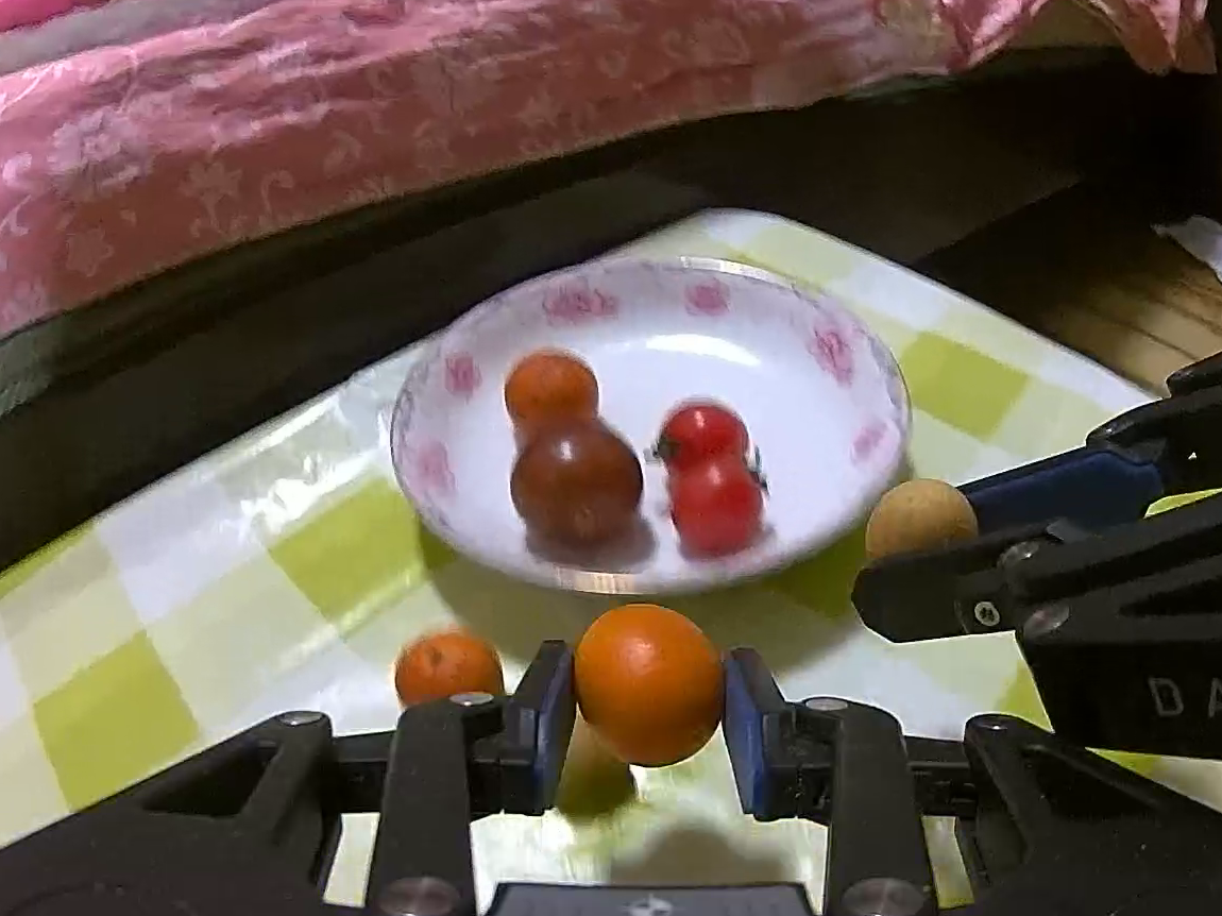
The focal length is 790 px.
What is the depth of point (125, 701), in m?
0.215
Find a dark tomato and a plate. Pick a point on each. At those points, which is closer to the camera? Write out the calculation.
Dark tomato: pixel (575, 481), depth ≈ 23.9 cm
Plate: pixel (812, 349), depth ≈ 31.5 cm
Compare the depths: 23.9 < 31.5
Closer to the camera: dark tomato
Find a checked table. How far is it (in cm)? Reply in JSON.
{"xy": [142, 699], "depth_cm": 21.6}
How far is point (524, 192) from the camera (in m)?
0.366
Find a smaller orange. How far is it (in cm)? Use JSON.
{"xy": [448, 665], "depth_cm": 20.8}
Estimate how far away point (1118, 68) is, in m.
0.768
